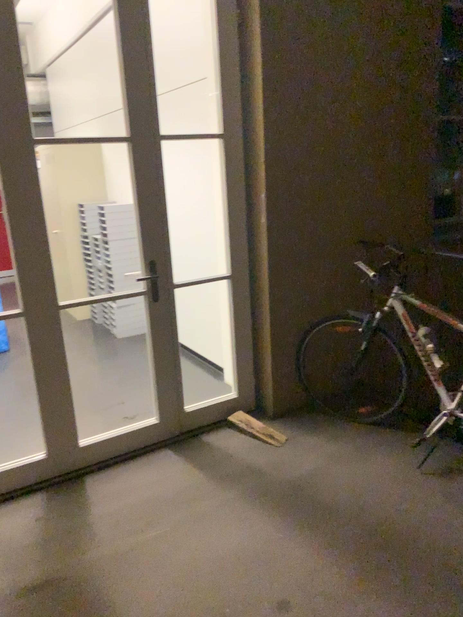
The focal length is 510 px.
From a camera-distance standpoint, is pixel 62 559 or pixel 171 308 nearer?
pixel 62 559

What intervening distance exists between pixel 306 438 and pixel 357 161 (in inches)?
66.6

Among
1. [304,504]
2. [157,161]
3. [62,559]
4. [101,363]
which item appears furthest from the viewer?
[101,363]

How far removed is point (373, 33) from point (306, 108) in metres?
0.67

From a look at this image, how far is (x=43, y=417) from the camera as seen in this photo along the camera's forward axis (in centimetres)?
262

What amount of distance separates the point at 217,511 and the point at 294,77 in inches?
89.0

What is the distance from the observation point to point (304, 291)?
10.4 ft

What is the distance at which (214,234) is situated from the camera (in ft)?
12.0

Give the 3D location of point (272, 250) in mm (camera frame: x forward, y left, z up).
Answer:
(2967, -242, 295)

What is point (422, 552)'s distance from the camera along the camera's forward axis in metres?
2.05

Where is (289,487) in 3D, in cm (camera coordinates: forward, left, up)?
(251, -29, -90)

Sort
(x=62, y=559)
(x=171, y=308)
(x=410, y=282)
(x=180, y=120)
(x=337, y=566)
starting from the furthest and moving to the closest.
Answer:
(x=180, y=120) > (x=410, y=282) > (x=171, y=308) > (x=62, y=559) > (x=337, y=566)

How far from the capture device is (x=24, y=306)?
2.46 m

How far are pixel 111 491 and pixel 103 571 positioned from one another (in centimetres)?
54

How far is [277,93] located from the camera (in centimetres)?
278

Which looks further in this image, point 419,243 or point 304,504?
point 419,243

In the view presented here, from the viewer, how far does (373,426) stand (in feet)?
9.86

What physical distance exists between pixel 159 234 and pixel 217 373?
4.13 feet

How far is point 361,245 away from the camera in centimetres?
333

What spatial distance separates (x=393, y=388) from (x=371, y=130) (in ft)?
5.49

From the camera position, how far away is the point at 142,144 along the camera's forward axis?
102 inches

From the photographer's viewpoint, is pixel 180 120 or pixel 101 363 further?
pixel 101 363

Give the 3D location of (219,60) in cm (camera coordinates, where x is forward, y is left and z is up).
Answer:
(284, 6, 133)
